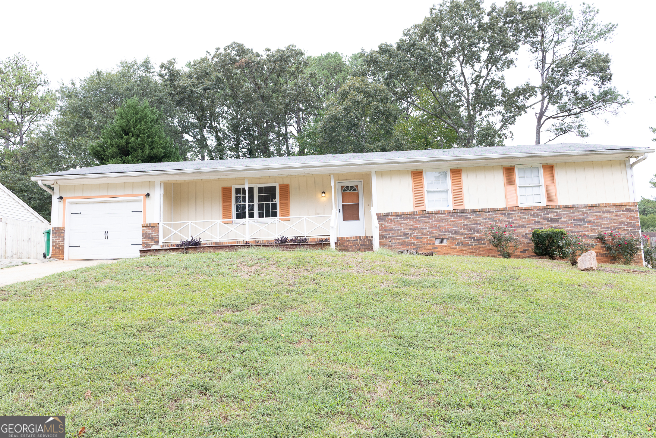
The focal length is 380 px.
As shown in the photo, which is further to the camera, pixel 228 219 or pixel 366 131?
pixel 366 131

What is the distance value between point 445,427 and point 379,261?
514cm

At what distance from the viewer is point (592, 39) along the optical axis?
23.8 m

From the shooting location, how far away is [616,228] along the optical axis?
1070cm

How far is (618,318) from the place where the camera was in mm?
4934

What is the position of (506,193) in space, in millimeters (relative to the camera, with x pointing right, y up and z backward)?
(5254, 752, -11227)

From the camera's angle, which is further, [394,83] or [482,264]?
[394,83]

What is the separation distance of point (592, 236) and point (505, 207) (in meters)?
2.45

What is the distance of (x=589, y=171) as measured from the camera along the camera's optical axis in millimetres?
11125

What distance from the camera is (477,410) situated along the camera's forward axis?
10.0 ft

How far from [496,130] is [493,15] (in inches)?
271

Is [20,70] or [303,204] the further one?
[20,70]

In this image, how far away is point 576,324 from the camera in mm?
4699

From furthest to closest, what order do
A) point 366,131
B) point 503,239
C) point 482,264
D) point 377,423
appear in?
point 366,131, point 503,239, point 482,264, point 377,423

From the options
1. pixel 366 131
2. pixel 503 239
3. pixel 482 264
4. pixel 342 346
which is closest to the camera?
pixel 342 346

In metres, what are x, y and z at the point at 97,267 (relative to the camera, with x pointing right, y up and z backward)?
(-4.79, -1.00, -7.93)

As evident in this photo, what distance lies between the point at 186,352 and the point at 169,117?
1002 inches

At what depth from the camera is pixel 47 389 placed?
10.8ft

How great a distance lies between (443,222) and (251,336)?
26.7 ft

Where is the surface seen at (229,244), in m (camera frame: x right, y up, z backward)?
(-2.76, -0.72, -10.70)

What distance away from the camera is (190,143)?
27734 millimetres

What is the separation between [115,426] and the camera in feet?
9.53

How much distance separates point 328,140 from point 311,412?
20707 mm
